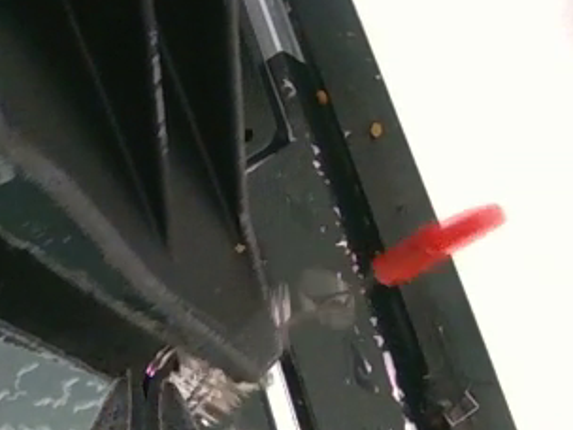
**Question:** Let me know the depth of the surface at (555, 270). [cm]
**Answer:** About 30.4 centimetres.

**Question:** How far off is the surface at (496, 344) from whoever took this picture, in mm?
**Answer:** About 309 millimetres.

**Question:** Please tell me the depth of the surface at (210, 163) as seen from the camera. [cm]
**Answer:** About 14.5 centimetres.

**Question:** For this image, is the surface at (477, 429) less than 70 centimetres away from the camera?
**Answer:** Yes.

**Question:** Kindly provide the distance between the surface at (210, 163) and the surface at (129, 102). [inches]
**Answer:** About 1.0 inches.

